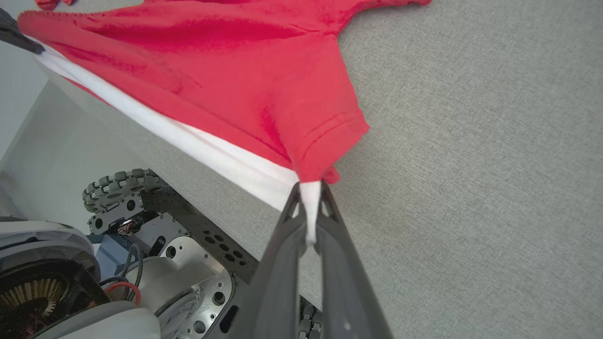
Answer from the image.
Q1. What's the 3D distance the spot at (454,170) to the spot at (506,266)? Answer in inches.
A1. roughly 3.4 in

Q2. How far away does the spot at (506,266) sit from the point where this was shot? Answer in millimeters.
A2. Approximately 183 mm.

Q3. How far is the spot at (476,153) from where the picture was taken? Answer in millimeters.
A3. It's roughly 196 mm from the lens.

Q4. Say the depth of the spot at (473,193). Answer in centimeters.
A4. Maybe 19.3 cm.

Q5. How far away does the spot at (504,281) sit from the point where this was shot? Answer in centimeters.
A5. Somewhere near 18.2 cm.

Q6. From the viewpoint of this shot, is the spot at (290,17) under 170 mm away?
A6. No

